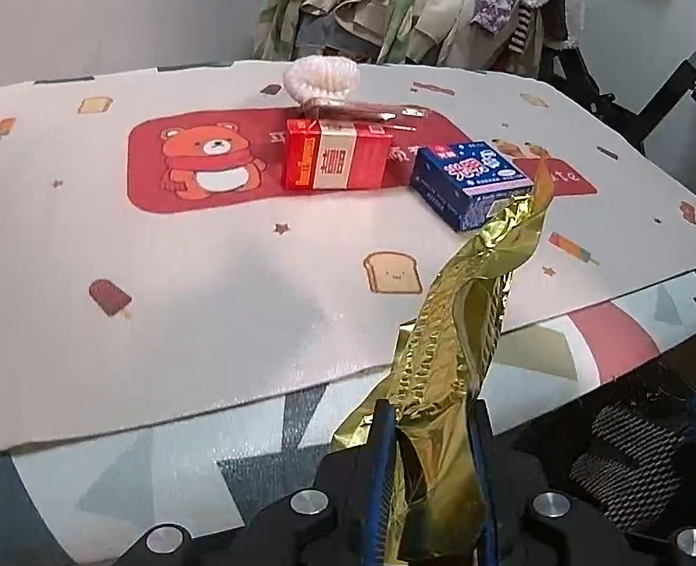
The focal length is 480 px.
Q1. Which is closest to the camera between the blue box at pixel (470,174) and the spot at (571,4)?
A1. That's the blue box at pixel (470,174).

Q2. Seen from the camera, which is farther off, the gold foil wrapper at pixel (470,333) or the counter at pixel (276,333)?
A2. The counter, it's more distant.

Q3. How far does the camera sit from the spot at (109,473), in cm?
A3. 21.6 cm, roughly.

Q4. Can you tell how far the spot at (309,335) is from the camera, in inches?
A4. Maybe 11.8 in.

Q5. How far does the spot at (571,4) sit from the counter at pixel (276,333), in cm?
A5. About 113.0 cm, straight-line.

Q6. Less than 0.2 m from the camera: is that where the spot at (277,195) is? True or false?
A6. false

